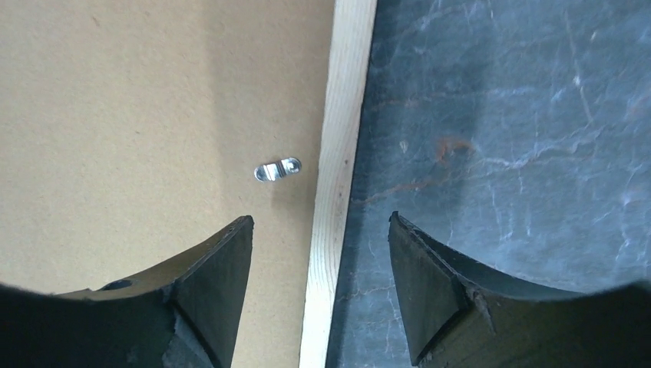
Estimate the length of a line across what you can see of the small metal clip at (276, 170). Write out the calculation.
Real size ≈ 2.4 cm
Opposite edges: (255, 176), (300, 164)
Size in pixels = √((300 - 255)² + (176 - 164)²) = 47 px
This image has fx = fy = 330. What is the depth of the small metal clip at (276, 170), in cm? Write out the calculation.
Depth = focal length · real size / size in pixels = 330 · 2.4 / 47 = 16.9 cm
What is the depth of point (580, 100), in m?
0.136
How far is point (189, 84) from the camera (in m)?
0.157
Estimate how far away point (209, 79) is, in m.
0.155
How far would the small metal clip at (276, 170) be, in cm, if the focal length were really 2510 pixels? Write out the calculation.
Depth = focal length · real size / size in pixels = 2510 · 2.4 / 47 = 128.2 cm
